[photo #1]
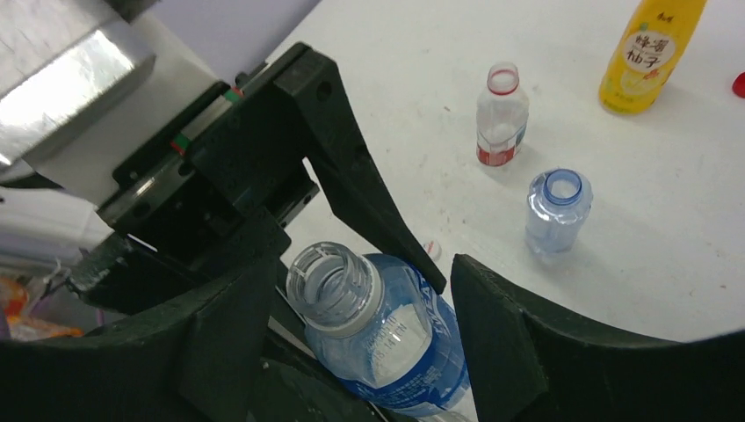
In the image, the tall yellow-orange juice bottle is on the right.
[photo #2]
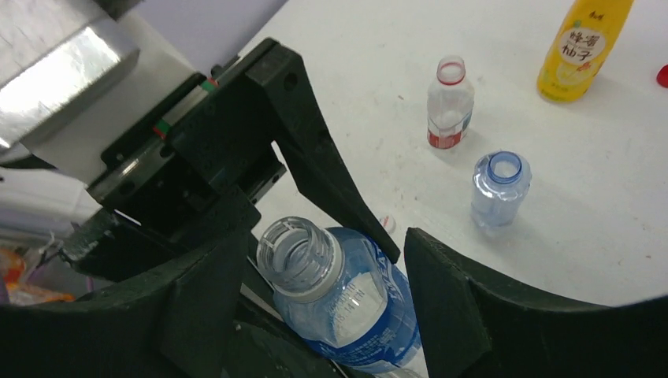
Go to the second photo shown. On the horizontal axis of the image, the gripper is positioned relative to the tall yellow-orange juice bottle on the left.
